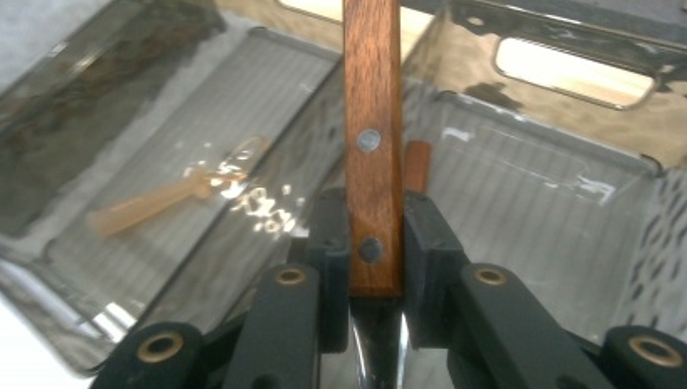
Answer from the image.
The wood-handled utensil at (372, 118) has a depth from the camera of 0.087 m.
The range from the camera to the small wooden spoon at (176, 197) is 0.251 m.
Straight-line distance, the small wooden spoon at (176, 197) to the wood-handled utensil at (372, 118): 0.205 m.
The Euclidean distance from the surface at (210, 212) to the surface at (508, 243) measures 0.195 m.
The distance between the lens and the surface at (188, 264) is 0.156 m.
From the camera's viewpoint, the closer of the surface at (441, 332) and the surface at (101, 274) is the surface at (441, 332).
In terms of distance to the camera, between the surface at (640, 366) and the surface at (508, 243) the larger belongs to the surface at (508, 243).
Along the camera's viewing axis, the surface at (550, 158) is 0.243 m out.
